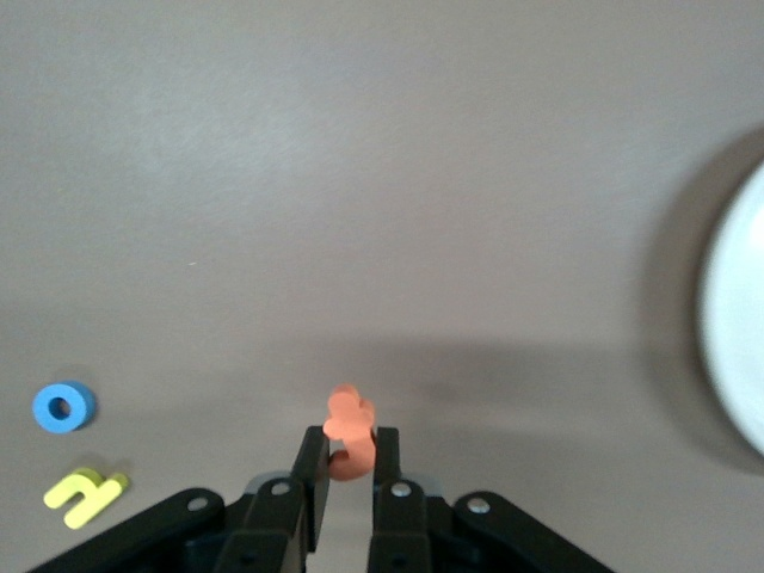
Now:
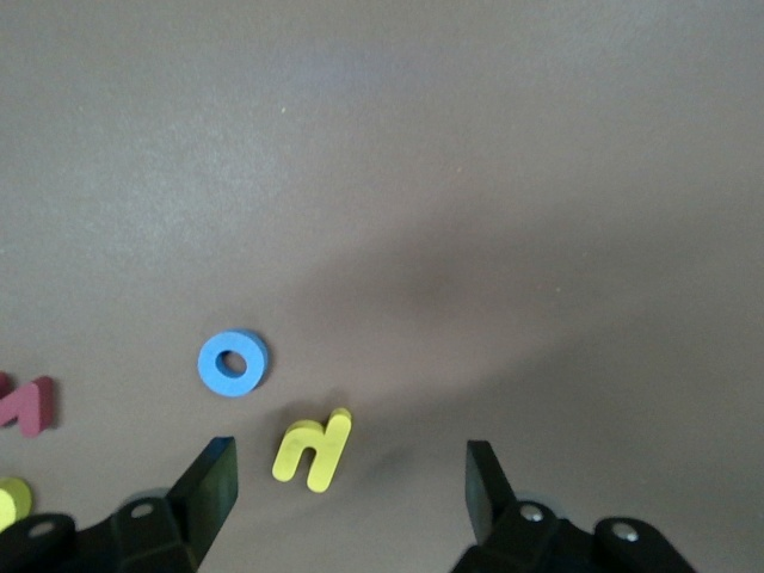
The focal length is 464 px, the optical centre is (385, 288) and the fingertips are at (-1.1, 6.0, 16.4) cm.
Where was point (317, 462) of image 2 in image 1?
[81, 506]
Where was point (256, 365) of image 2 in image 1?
[77, 415]
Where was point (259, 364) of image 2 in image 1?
[80, 415]
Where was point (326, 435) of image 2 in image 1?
[98, 489]
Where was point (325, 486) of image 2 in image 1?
[77, 525]
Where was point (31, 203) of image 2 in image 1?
out of view
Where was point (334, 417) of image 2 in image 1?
[111, 480]
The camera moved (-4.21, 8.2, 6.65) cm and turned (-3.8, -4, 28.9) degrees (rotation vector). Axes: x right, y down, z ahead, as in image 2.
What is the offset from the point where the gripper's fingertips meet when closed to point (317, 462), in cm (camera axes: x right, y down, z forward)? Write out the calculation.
Same point in image 1: (81, 506)
Lens distortion: small
With the camera's turn undone = (81, 506) rotated by (3.8, 4, -28.9) degrees = (258, 567)
Shift in y = 567 - 462 = 105 px
Pixels from centre = 567 - 288 = 279 px
Depth = (focal length × move down - pixels from centre × move ahead) / shift = (464 × 8.2 - 279 × 6.65) / 105 = (3804.8 - 1855.35) / 105 = 1949.45 / 105 = 18.6 cm
Right of the camera = (x - centre x) × depth / focal length = (317 - 385) × 18.6 / 464 = -2.7 cm
Down from the camera = (y - centre y) × depth / focal length = (462 - 288) × 18.6 / 464 = 7.0 cm
From the fingertips = (right, down, depth) - fingertips = (-2.7, 7.0, 18.6) - (-1.1, 6.0, 16.4) = (-1.6, 1.0, 2.2) cm
Between the fingers? no
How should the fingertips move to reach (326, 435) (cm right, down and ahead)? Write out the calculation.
Same point in image 1: (98, 489)
Lens distortion: small
With the camera's turn undone = (98, 489) rotated by (3.8, 4, -28.9) degrees = (263, 547)
Shift in y = 547 - 435 = 112 px
Pixels from centre = 547 - 288 = 259 px
Depth = (focal length × move down - pixels from centre × move ahead) / shift = (464 × 8.2 - 259 × 6.65) / 112 = (3804.8 - 1722.35) / 112 = 2082.45 / 112 = 18.6 cm
Right of the camera = (x - centre x) × depth / focal length = (326 - 385) × 18.6 / 464 = -2.4 cm
Down from the camera = (y - centre y) × depth / focal length = (435 - 288) × 18.6 / 464 = 5.9 cm
From the fingertips = (right, down, depth) - fingertips = (-2.4, 5.9, 18.6) - (-1.1, 6.0, 16.4) = (-1.3, -0.1, 2.2) cm
Between the fingers? no
